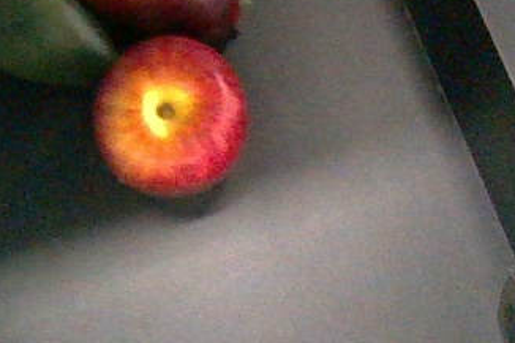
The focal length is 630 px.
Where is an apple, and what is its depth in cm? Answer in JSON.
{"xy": [168, 108], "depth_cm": 29.2}
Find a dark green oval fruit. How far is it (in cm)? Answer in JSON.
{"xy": [27, 29], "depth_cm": 32.1}
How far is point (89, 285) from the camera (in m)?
0.337
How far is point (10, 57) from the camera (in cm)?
32.7
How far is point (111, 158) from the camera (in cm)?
29.7
